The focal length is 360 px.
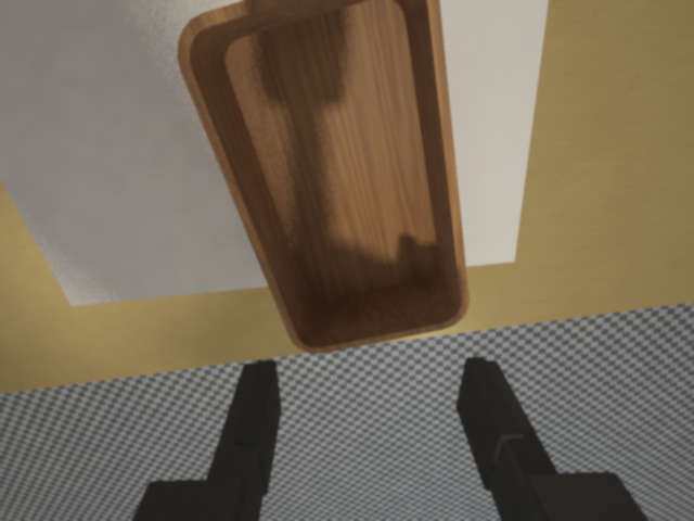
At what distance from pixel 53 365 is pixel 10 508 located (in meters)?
2.053

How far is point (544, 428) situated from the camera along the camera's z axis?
142.4 cm

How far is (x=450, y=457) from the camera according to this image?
4.918 ft

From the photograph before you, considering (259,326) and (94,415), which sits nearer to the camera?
(259,326)

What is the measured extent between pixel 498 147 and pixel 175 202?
0.229 meters

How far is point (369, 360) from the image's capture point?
4.063 ft

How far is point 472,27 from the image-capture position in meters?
0.210

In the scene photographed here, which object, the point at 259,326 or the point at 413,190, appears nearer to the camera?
the point at 413,190

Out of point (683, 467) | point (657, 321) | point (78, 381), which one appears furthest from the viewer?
point (683, 467)

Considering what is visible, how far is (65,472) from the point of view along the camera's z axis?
149.3 centimetres

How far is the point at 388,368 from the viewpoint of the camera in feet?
4.123

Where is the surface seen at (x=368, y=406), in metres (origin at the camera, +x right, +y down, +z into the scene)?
(0.080, 0.549, 1.345)

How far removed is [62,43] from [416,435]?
154.0 cm

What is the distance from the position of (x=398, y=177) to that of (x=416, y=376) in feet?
3.777

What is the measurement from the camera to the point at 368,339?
240mm

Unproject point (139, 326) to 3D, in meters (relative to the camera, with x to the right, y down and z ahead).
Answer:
(-0.179, 0.057, 0.308)

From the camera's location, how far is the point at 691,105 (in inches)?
9.22
